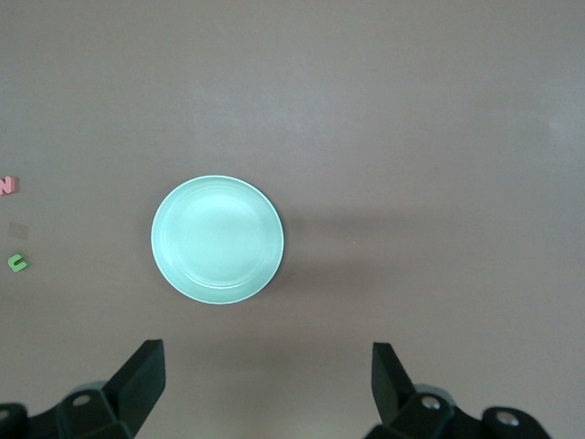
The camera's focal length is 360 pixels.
### whats the distance to the blue plate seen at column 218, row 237 from the gripper fingers
[inches] Return JSON.
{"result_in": 15.9}

